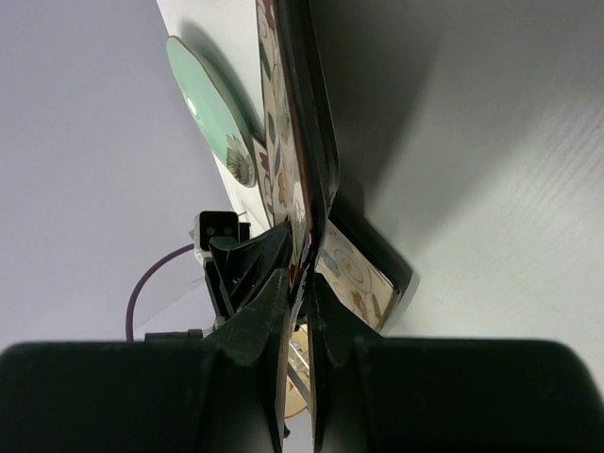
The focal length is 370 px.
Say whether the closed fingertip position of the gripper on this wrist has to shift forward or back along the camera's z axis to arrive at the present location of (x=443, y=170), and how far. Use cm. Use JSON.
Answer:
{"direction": "forward", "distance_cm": 3.9}

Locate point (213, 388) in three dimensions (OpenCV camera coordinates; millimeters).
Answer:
(-10, 18, 42)

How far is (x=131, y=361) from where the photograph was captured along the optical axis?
33 mm

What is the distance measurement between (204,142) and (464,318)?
593 mm

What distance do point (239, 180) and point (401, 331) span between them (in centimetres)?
28.9

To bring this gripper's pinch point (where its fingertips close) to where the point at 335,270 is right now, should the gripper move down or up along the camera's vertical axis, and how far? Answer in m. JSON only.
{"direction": "down", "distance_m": 0.029}

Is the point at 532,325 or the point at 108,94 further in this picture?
the point at 108,94

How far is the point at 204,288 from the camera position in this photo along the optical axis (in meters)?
1.07

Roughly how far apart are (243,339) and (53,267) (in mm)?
757

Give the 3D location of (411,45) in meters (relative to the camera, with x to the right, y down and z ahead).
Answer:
(0.049, -0.078, 0.160)

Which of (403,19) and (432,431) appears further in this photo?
(403,19)

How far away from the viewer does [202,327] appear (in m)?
1.01

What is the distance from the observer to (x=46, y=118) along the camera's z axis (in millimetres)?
498

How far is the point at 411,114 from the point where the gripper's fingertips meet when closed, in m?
0.10

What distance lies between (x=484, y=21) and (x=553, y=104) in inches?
1.45

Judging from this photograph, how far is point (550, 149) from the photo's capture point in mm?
133

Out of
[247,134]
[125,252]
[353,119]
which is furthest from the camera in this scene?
[125,252]

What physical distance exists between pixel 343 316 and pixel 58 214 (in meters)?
0.67

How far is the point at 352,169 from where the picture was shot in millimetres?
270

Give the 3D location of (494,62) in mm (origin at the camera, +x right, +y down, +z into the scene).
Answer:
(70, -58, 132)

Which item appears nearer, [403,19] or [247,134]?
[403,19]

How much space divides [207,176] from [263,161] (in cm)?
44.1

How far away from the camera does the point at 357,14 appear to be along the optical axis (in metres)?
0.18

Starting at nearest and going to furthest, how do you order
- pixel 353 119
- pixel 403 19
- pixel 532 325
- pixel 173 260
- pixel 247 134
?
pixel 403 19 → pixel 532 325 → pixel 353 119 → pixel 247 134 → pixel 173 260

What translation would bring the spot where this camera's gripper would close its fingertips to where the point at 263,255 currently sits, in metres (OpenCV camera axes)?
(-0.025, 0.001, 0.123)

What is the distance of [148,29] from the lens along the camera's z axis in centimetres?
50.3

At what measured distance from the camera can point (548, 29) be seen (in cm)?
11.2
